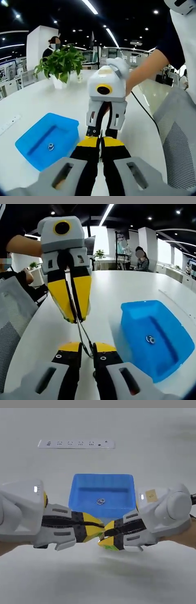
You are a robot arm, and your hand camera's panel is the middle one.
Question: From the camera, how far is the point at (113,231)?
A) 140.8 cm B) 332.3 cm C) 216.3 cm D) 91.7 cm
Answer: B) 332.3 cm

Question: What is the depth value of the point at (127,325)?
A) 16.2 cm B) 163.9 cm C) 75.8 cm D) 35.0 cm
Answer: A) 16.2 cm

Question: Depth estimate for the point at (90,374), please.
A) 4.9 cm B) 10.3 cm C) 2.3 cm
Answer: B) 10.3 cm

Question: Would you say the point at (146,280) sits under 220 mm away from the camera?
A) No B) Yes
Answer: A) No

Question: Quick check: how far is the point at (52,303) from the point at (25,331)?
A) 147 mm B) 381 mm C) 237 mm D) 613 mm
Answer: A) 147 mm

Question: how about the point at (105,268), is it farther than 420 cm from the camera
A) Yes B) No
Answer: B) No

